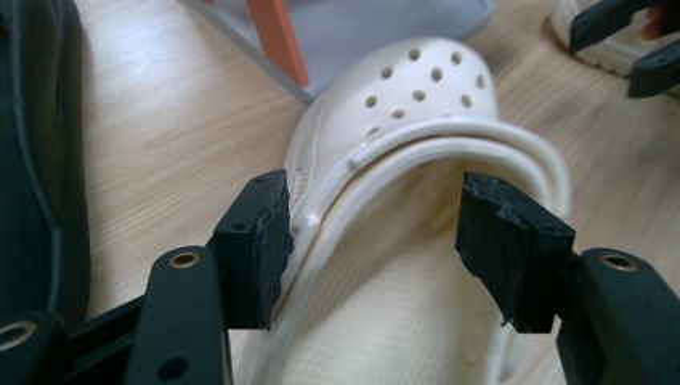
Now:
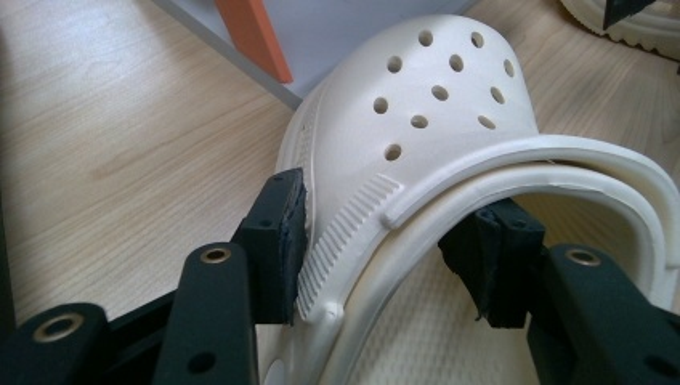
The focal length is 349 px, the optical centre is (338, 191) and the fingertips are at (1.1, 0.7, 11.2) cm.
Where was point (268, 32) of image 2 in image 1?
[292, 43]
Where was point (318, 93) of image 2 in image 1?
[326, 93]
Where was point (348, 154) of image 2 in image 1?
[341, 134]
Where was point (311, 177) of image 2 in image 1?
[313, 149]
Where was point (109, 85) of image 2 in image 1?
[164, 79]
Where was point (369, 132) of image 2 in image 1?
[358, 119]
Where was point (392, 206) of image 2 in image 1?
[357, 154]
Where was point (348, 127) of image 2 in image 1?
[344, 116]
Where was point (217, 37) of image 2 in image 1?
[251, 46]
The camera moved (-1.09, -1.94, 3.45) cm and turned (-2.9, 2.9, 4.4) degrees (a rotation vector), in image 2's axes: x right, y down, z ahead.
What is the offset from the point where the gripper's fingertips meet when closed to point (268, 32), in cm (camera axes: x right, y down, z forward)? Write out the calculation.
In image 1: (292, 43)
Lens distortion: small
Without the rotation = (292, 43) rotated by (2.9, -2.9, -4.4) degrees = (260, 25)
Shift in x = 260 − 268 = -8 px, too small to triangulate
Estimated depth ≈ 17.6 cm
Right of the camera = (x − centre x) × depth ÷ focal length = (268 − 338) × 17.6 ÷ 349 = -3.5 cm
Down from the camera = (y − centre y) × depth ÷ focal length = (32 − 191) × 17.6 ÷ 349 = -8.0 cm
From the fingertips = (right, down, depth) − fingertips = (-3.5, -8.0, 17.6) − (1.1, 0.7, 11.2) = (-4.6, -8.7, 6.4) cm
Is that point where the fingertips would close? no
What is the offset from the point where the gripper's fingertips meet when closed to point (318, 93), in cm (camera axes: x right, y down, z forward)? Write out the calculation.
In image 1: (326, 93)
Lens distortion: small
Without the rotation = (326, 93) rotated by (2.9, -2.9, -4.4) degrees = (300, 75)
Shift in x = 300 − 318 = -18 px
Pixels from centre = 300 − 338 = -38 px
Depth = (focal length × move right − pixels from centre × move ahead) ÷ shift = (349 × (-1.09) − (-38) × 3.45) ÷ (-18) = (-380.41 − (-131.1)) ÷ (-18) = -249.31 ÷ (-18) = 13.9 cm
Right of the camera = (x − centre x) × depth ÷ focal length = (318 − 338) × 13.9 ÷ 349 = -0.8 cm
Down from the camera = (y − centre y) × depth ÷ focal length = (93 − 191) × 13.9 ÷ 349 = -3.9 cm
From the fingertips = (right, down, depth) − fingertips = (-0.8, -3.9, 13.9) − (1.1, 0.7, 11.2) = (-1.9, -4.6, 2.7) cm
Is that point where the fingertips would close? no
